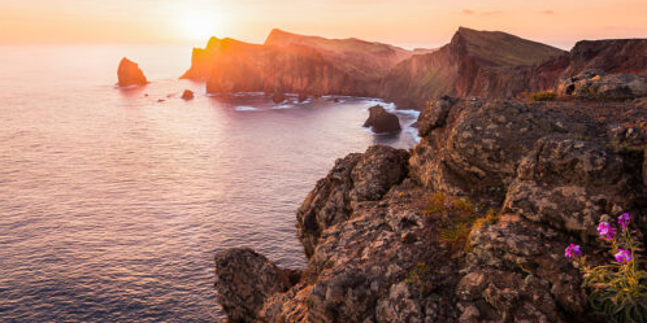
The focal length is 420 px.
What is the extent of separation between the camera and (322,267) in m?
13.3

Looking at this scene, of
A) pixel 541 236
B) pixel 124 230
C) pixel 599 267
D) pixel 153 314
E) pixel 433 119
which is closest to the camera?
pixel 599 267

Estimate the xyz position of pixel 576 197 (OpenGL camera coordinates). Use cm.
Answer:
(629, -89, -1040)

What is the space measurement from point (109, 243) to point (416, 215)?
50.3m

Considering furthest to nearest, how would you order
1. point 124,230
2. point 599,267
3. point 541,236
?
point 124,230 > point 541,236 > point 599,267

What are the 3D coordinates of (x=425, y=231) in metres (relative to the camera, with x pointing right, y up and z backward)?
(2.98, -2.02, -12.32)

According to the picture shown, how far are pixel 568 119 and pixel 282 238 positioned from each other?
4392 centimetres

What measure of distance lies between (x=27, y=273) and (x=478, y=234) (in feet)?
168

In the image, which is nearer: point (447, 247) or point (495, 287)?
point (495, 287)

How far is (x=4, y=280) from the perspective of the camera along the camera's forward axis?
1779 inches

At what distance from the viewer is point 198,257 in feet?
163

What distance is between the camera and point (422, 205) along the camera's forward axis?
14.0m

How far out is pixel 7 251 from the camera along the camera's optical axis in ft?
168

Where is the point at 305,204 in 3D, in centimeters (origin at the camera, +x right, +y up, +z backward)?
(-79, -202, -2039)

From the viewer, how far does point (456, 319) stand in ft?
31.1

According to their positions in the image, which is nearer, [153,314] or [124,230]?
[153,314]

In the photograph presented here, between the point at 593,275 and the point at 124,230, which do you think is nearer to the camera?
the point at 593,275

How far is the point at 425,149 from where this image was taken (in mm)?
16589

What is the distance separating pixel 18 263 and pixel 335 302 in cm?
5127

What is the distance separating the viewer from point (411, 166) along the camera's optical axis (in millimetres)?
17343

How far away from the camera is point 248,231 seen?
55.8m

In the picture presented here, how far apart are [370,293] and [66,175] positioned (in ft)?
272

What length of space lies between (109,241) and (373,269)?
5115 centimetres
